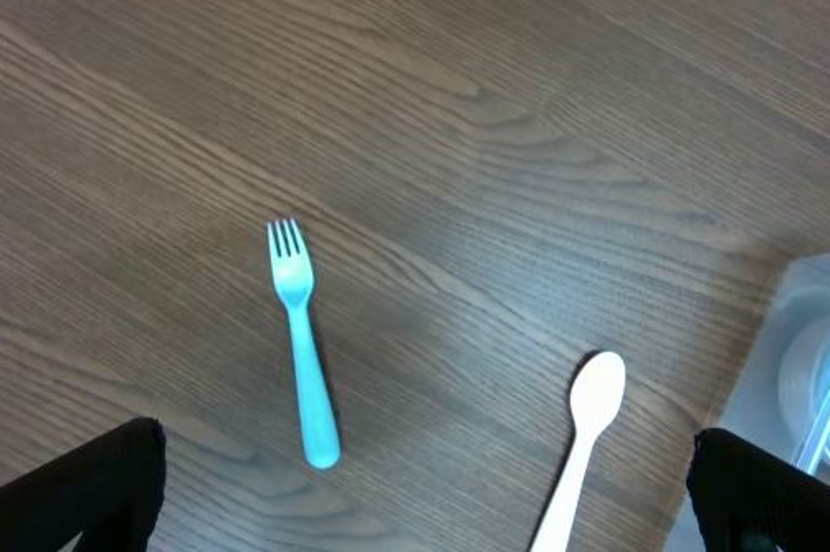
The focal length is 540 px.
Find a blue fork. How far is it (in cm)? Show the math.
Pixel: (291, 263)
Edge pixels: (284, 221), (323, 467)
Span in pixels = sqrt((323 - 284)^2 + (467 - 221)^2) = 249 px
Physical span ≈ 15.8 cm
Distance = focal length * physical span / span in pixels = 540 * 15.8 / 249 = 34.3 cm
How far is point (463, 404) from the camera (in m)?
0.350
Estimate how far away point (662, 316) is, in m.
0.361
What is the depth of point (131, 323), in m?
0.345
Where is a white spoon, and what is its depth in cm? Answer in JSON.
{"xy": [597, 389], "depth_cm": 34.7}
